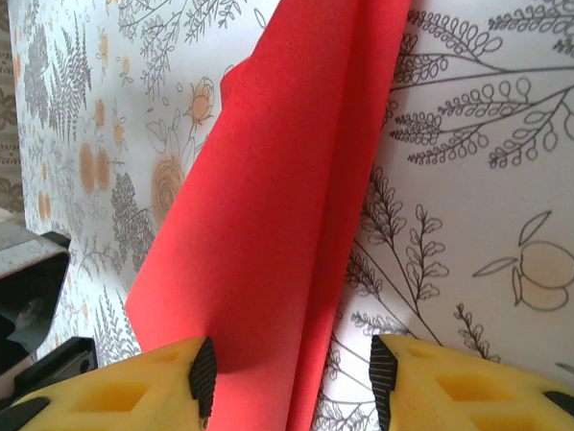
[INFO] far object the point at (x=11, y=15) vs the creased red paper seen at (x=277, y=201): the point at (x=11, y=15)
[INFO] Euclidean the creased red paper seen at (x=277, y=201)–the point at (x=47, y=46): 0.391 m
[INFO] the point at (x=47, y=46) compared to the point at (x=462, y=90), nearer: the point at (x=462, y=90)
[INFO] estimated 3D distance, the point at (x=11, y=15) to the point at (x=461, y=116): 0.637 m
[INFO] the point at (x=242, y=194) vs the point at (x=192, y=42) nearer: the point at (x=242, y=194)
[INFO] the point at (x=461, y=116) distance from viewpoint: 0.079 m
[INFO] viewer distance to the point at (x=87, y=243): 0.310 m
